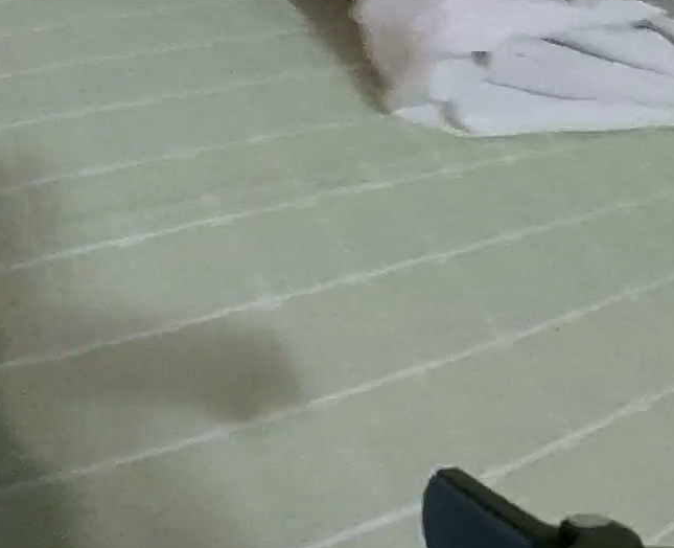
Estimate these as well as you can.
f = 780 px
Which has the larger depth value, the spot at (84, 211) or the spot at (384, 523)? the spot at (84, 211)
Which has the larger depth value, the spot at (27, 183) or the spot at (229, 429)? the spot at (27, 183)
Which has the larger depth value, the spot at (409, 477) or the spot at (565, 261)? the spot at (565, 261)
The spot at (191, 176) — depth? 32.9 centimetres
